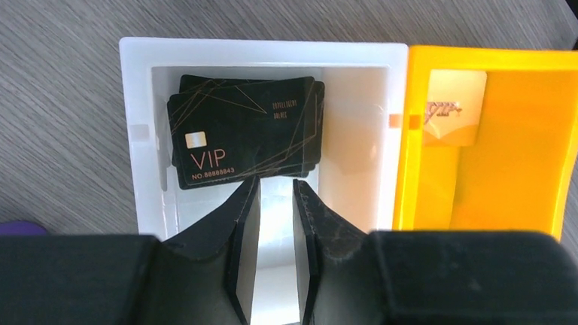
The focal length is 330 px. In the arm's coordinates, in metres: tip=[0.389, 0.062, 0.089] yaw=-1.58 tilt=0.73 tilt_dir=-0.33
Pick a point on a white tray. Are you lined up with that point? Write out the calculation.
White tray: at (363, 144)
Where the gripper would land if lowered vertically: (251, 159)
Offset right in the image ≈ 0.052 m
Offset up in the image ≈ 0.014 m
Image right, in the arm's axes = (cos(yaw), sin(yaw)) = (cos(-1.58), sin(-1.58)) = (-0.009, -1.000)
Image up, in the arm's axes = (-sin(yaw), cos(yaw)) = (1.000, -0.009)
Move = offset right × image right + offset up × image up = 0.052 × (-0.009, -1.000) + 0.014 × (1.000, -0.009) = (0.014, -0.052) m
Target = tip + move = (0.389, 0.062) + (0.014, -0.052) = (0.403, 0.010) m
Distance to move = √(0.014² + (-0.052)²) = 0.054 m
Lined up (within 0.02 m)? 0.054 ≥ 0.02, so no
